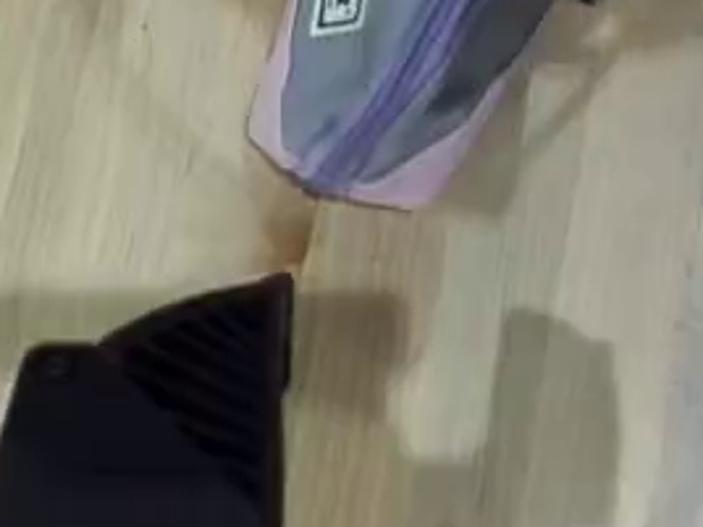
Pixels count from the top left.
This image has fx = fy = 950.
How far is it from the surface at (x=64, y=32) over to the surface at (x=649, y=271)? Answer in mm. roughly 229 millimetres
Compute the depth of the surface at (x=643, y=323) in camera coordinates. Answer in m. Looks like 0.354 metres.
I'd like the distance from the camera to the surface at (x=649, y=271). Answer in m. 0.357 metres or so.
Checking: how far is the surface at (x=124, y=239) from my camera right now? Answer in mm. I'd say 329 millimetres.
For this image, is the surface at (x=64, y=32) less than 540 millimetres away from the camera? Yes.
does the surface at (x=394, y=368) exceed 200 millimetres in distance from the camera Yes.
